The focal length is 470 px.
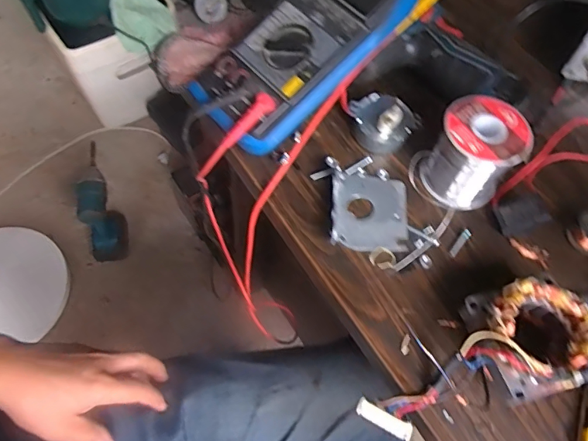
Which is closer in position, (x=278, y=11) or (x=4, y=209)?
(x=278, y=11)

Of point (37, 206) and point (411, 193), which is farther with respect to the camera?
point (37, 206)

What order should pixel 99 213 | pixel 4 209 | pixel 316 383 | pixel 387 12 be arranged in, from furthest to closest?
pixel 4 209 → pixel 99 213 → pixel 316 383 → pixel 387 12

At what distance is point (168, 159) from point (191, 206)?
270 millimetres

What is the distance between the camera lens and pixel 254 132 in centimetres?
38.0

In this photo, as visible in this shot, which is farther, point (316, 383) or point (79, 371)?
point (316, 383)

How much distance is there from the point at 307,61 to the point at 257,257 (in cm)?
66.5

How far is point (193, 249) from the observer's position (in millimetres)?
1184

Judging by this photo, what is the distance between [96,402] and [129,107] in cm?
105.3

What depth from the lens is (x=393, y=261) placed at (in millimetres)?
371

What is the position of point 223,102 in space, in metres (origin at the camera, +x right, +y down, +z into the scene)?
(-0.059, -0.097, 0.384)

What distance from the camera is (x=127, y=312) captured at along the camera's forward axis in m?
1.126

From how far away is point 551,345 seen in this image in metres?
0.340

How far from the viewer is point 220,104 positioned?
384 mm

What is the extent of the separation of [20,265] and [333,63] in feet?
3.487

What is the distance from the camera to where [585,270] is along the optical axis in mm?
385

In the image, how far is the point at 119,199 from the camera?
4.086 feet

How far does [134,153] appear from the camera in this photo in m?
1.306

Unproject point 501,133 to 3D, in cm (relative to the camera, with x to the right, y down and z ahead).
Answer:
(15.6, -6.6, 35.9)

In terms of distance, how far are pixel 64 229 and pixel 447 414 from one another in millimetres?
1122

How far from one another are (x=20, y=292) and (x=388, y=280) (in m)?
1.047

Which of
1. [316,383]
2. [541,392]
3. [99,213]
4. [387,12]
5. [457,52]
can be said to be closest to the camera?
[541,392]

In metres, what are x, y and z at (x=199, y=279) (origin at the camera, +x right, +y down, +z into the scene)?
(-0.237, 0.148, 1.158)
